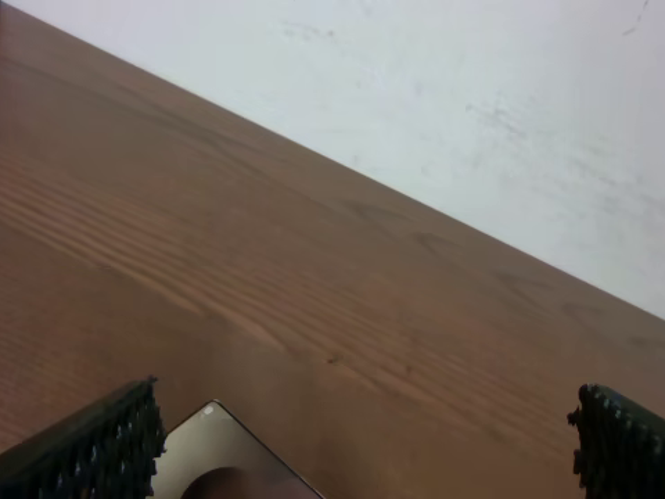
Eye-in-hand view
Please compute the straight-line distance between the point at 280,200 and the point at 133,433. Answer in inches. roughly 15.5 in
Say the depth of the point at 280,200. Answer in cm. roughly 47.6 cm
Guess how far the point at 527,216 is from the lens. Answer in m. roughly 0.593 m
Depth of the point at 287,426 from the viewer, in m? roughly 0.272 m
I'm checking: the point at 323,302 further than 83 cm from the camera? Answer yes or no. no
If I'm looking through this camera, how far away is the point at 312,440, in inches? roughly 10.6 in
